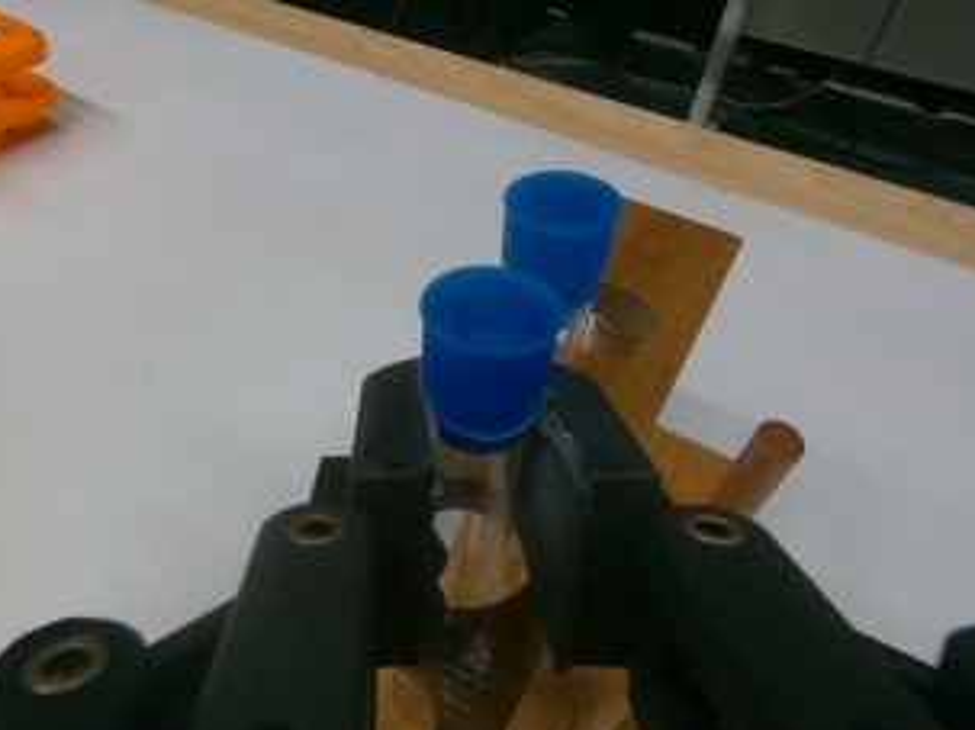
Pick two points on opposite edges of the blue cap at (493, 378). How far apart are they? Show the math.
Actual size: about 2.1 cm
Opposite edges: (493, 268), (493, 451)
Size in the image = 451 - 268 = 183 px
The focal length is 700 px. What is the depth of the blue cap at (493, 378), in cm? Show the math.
Distance = focal length * actual size / size in the image = 700 * 2.1 / 183 = 8.0 cm
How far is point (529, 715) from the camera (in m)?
0.156
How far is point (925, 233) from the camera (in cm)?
34.9
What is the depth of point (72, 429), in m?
0.225
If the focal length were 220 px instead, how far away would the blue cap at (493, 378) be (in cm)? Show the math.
Distance = focal length * actual size / size in the image = 220 * 2.1 / 183 = 2.5 cm
